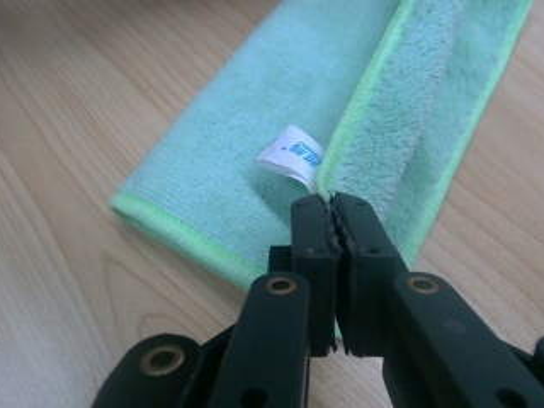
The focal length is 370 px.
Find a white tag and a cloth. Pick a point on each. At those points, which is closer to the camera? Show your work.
White tag: at (291, 153), depth ≈ 14.2 cm
Cloth: at (276, 102), depth ≈ 17.6 cm
Depths: 14.2 < 17.6
Answer: white tag
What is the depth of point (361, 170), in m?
0.143
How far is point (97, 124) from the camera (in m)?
0.174
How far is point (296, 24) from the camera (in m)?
0.199
